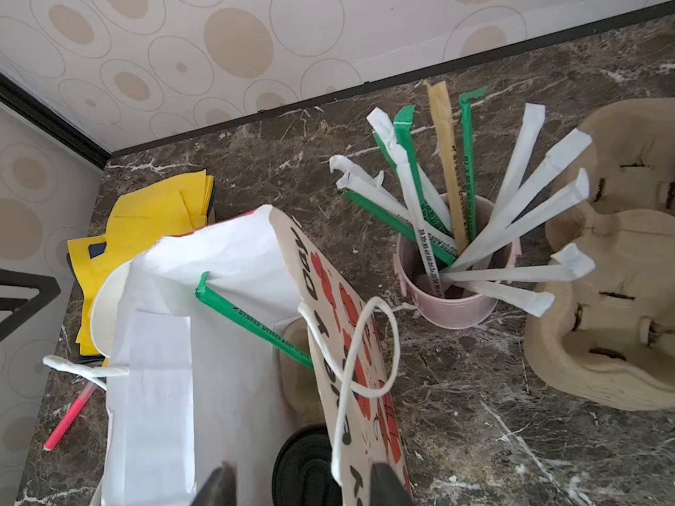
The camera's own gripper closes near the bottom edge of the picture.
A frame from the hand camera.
1. How far past the fingertips, in the pointing direction, is the dozen wrapped straws seen at (521, 154)? Measure in meters.
0.21
2. Please report the up or down distance, in the wrist camera image, between the gripper's pointing line and the dozen wrapped straws seen at (521, 154). Measure in meters.
up 0.05
3. Should the TCP slide left or right to align with the dozen wrapped straws seen at (521, 154)?
right
